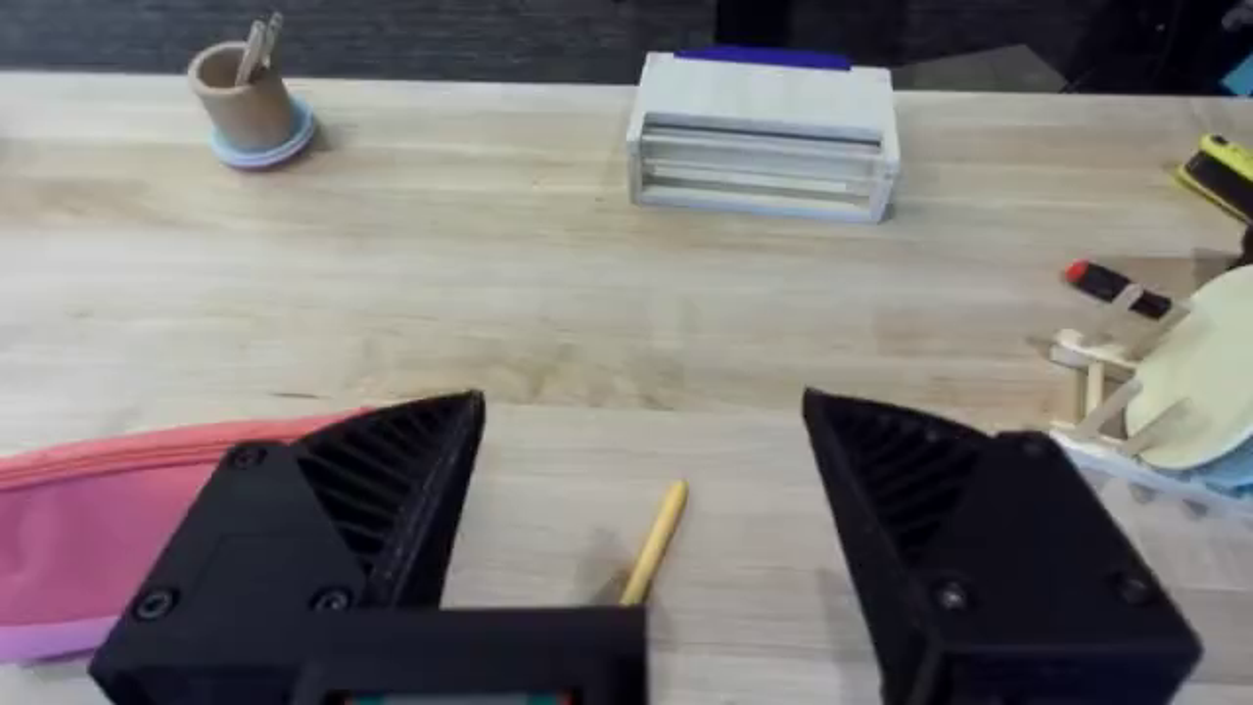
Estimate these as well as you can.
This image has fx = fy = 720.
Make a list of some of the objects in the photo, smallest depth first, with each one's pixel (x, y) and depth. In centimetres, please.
- pink pencil case: [83, 525]; 32.3 cm
- yellow wooden stick: [637, 586]; 37.0 cm
- cream plate: [1206, 361]; 37.3 cm
- black and red marker: [1105, 284]; 46.8 cm
- brown cup: [255, 116]; 53.3 cm
- blue object: [727, 53]; 55.1 cm
- blue object: [306, 126]; 56.8 cm

